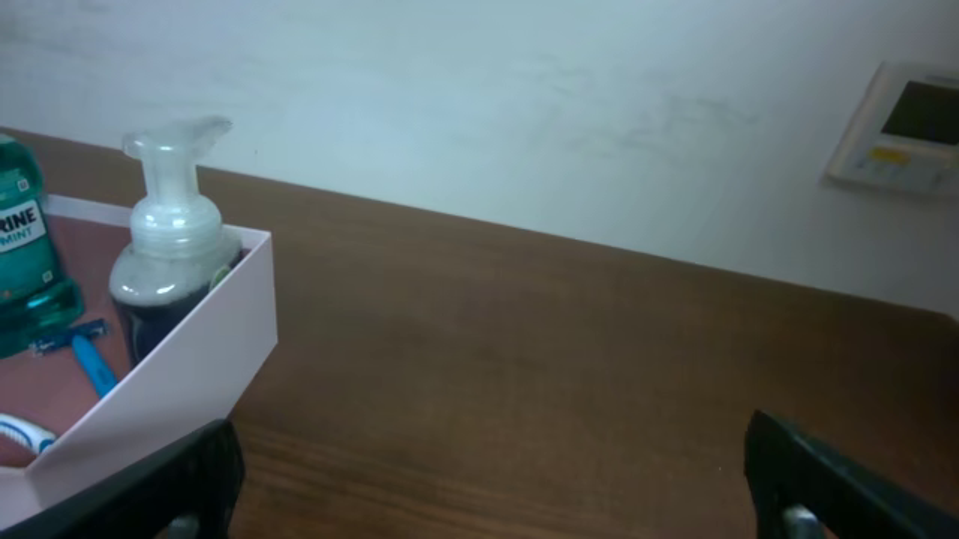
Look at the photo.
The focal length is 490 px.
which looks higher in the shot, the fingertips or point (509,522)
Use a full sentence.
In the shot, the fingertips appear higher than point (509,522).
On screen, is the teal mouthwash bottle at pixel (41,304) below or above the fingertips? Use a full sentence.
In the camera image, the teal mouthwash bottle at pixel (41,304) is above the fingertips.
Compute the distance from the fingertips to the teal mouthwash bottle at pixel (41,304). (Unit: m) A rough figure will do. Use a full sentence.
Distance from the claw tips to the teal mouthwash bottle at pixel (41,304) is estimated at 0.37 m.
